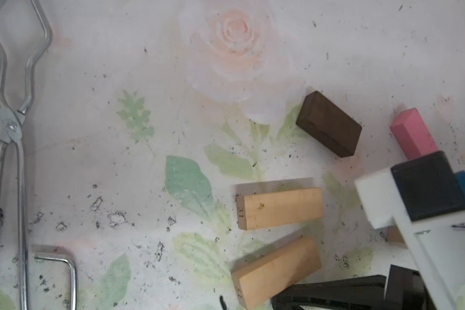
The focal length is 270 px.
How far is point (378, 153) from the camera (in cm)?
27.6
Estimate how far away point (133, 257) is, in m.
0.184
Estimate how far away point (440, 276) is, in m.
0.147
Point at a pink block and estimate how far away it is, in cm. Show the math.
Position in the image: (409, 130)
Endpoints: (398, 143), (426, 127)
Size in pixels = √((426 − 398)² + (143 − 127)²) = 32 px
Physical size ≈ 3.2 cm
Depth = focal length × physical size / size in pixels = 270 × 3.2 / 32 = 27.0 cm
